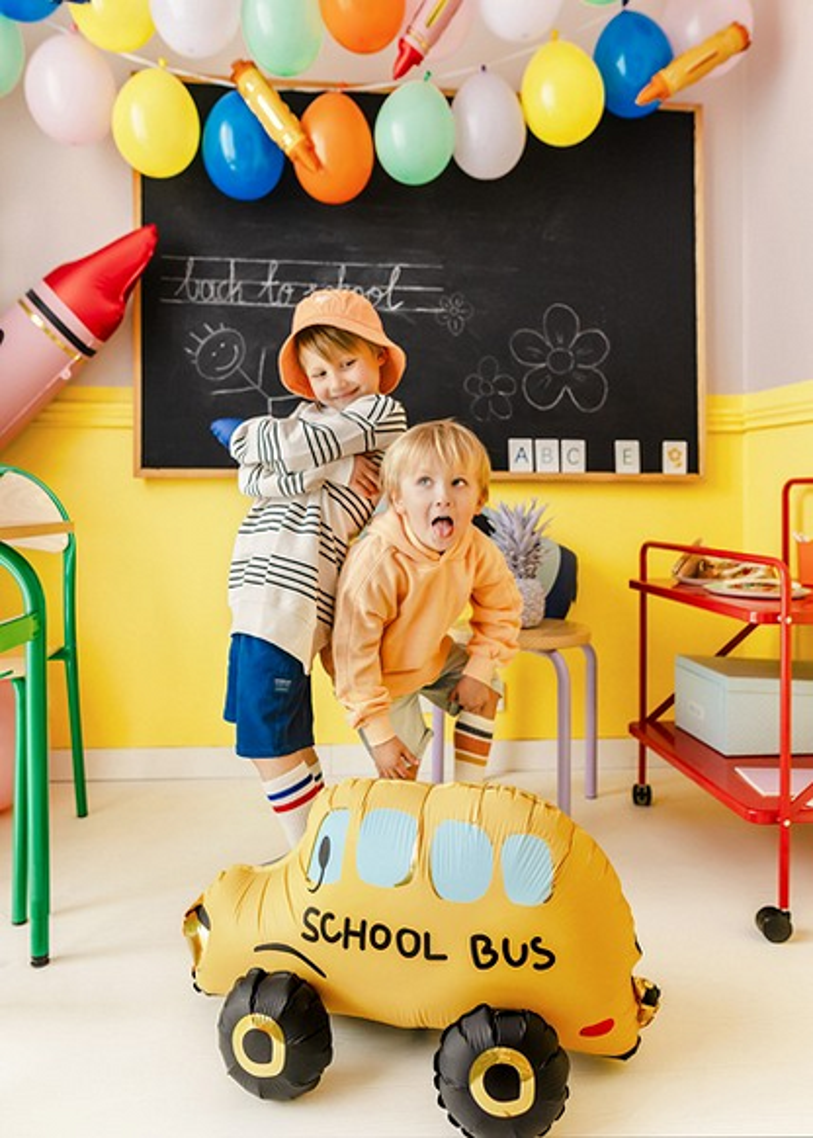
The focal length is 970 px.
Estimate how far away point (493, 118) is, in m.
2.320
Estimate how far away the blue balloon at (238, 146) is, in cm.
228.7
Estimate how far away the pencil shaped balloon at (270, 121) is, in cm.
219.5
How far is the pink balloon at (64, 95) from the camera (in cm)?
221.5
